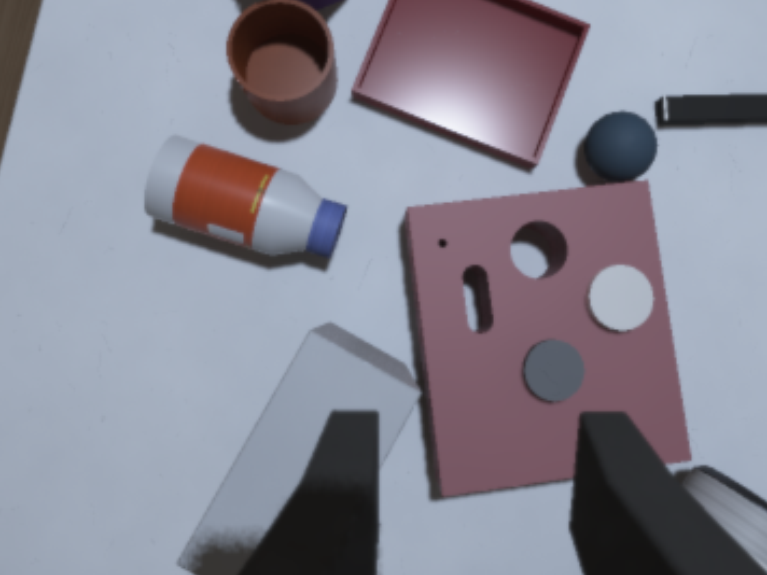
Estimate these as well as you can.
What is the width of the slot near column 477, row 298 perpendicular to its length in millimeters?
about 13 millimeters

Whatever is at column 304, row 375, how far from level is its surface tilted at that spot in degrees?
about 0°

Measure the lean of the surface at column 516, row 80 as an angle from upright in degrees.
about 90°

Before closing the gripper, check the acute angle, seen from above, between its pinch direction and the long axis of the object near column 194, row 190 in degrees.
about 17°

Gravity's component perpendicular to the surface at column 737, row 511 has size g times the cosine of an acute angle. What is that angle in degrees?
about 38°

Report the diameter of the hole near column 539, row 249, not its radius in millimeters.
about 31 millimeters

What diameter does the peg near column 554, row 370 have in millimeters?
about 31 millimeters

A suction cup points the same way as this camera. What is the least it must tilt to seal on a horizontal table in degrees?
about 2°

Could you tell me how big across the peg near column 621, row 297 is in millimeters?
about 34 millimeters

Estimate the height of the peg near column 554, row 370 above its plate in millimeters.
about 7 millimeters

